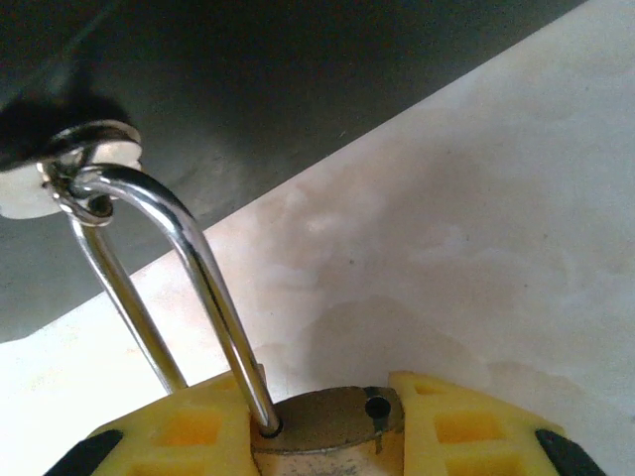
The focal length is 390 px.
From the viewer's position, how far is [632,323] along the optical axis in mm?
79

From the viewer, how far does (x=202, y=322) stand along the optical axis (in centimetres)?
11.7

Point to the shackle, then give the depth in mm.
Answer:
(189,238), 58 mm

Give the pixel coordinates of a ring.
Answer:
[94, 139]

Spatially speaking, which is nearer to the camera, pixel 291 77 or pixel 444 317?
pixel 291 77

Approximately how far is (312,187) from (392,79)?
35 mm

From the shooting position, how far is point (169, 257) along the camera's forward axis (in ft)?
0.397

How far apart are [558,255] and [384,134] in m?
0.048

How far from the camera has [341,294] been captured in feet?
0.332

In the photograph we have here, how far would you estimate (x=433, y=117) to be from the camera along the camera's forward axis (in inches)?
3.65

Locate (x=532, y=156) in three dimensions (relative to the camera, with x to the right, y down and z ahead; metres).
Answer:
(0.047, -0.019, 0.085)

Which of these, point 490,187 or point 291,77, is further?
point 490,187

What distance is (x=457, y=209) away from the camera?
0.091 metres

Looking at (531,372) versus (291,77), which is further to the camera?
(531,372)

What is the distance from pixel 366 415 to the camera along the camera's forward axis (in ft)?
0.243

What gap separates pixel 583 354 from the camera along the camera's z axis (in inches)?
3.24

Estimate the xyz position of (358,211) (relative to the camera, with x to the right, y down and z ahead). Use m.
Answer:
(0.010, -0.008, 0.099)

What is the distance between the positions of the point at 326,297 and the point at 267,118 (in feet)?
0.161
